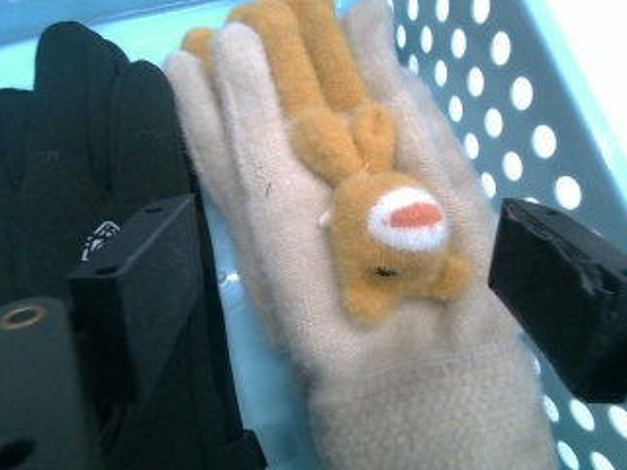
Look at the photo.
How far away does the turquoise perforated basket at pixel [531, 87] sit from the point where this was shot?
Roughly 11.4cm.

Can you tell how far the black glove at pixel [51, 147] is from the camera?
The camera is 13.8cm from the black glove at pixel [51, 147].

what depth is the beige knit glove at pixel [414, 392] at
Roughly 12.0cm.

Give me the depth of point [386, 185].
The depth is 12.4cm.

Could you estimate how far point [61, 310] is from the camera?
Around 7.0cm.

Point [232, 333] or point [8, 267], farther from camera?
Point [232, 333].

